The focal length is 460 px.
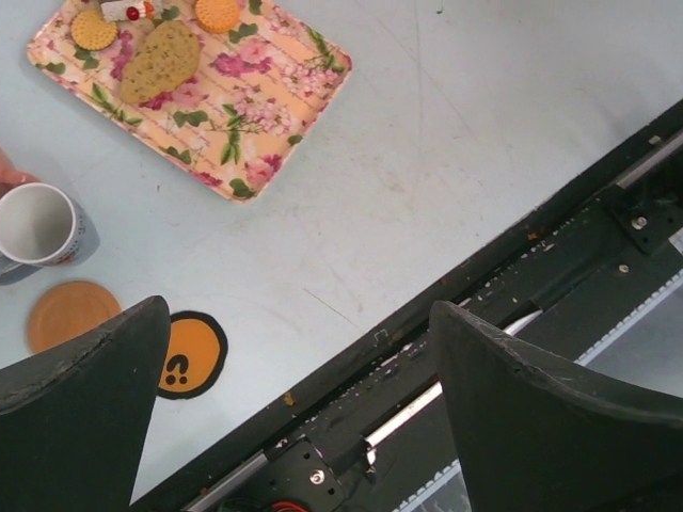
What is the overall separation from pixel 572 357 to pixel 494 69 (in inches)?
13.22

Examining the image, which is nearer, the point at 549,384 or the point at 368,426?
the point at 549,384

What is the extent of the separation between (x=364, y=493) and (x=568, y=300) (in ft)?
0.96

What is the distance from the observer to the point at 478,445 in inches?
4.41

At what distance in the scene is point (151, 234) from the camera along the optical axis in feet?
1.50

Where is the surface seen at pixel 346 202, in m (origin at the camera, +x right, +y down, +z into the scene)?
(0.004, -0.058, 0.496)

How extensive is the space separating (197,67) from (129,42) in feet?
0.26

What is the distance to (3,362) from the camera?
1.351 feet

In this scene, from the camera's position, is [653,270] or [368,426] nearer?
[368,426]

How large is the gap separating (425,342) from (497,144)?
24.1 centimetres

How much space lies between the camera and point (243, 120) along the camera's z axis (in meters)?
0.49

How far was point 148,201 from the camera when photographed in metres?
0.46

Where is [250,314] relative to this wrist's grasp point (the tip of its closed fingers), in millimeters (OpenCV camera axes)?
(-78, 41, 311)

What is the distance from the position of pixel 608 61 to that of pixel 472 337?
0.60 meters

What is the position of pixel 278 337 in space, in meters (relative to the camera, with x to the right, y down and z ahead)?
(-0.065, 0.082, 0.460)

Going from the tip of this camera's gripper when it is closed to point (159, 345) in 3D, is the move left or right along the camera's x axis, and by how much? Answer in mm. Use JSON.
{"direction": "left", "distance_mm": 41}

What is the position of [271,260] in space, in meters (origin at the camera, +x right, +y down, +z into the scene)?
(-0.073, 0.005, 0.472)

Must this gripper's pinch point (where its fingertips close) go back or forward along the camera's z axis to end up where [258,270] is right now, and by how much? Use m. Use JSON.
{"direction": "forward", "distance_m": 0.320}

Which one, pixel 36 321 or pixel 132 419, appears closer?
pixel 132 419

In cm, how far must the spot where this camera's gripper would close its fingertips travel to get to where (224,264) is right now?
33.3

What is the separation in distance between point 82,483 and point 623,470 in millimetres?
95

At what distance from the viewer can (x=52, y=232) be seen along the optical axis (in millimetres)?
422

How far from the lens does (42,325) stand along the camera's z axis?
419mm

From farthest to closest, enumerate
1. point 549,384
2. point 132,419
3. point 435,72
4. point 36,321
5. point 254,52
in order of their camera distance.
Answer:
1. point 435,72
2. point 254,52
3. point 36,321
4. point 132,419
5. point 549,384

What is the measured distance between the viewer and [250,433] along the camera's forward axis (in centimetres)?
44.2

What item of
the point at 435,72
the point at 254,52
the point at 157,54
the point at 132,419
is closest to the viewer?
the point at 132,419

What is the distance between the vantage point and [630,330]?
0.52m
